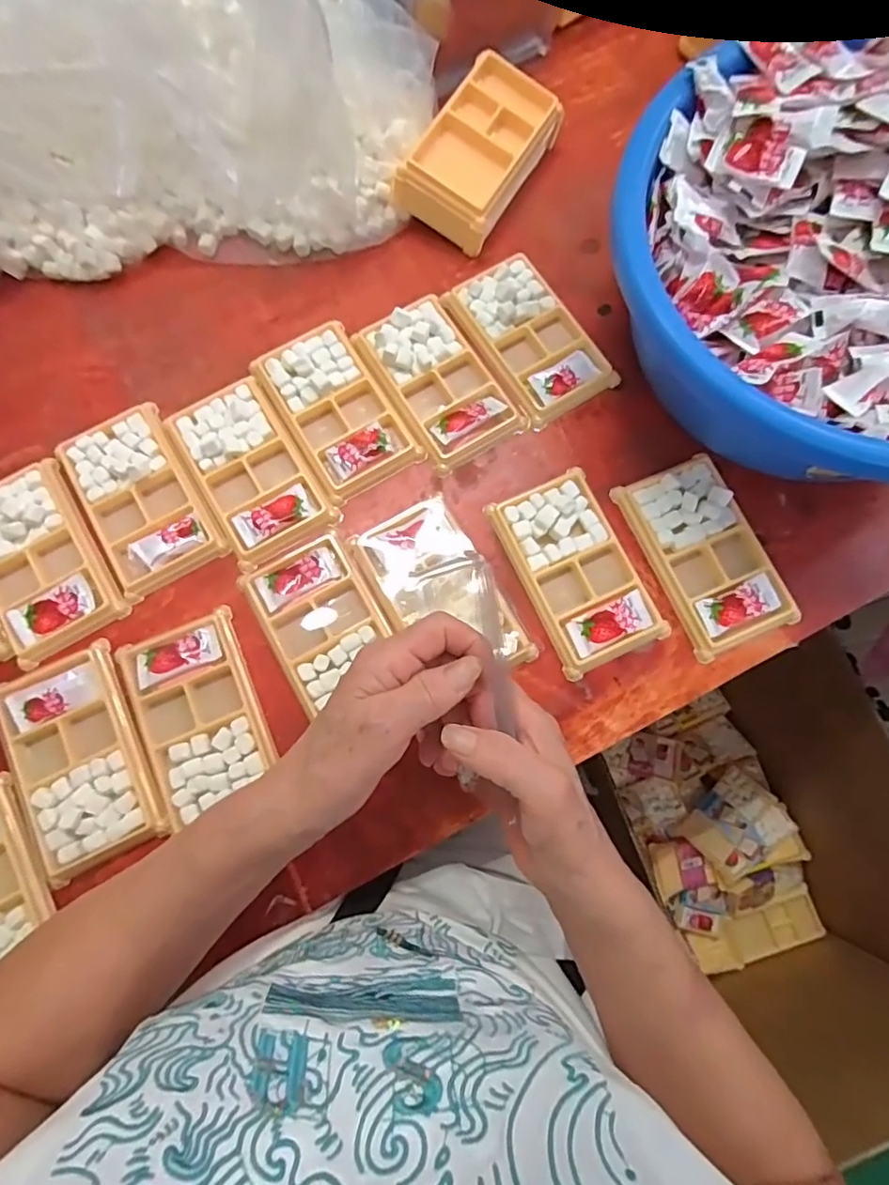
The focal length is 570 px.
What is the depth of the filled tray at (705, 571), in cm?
41.2
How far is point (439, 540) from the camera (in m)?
0.398
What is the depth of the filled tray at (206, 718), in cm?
38.9
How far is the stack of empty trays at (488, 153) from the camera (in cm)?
46.9
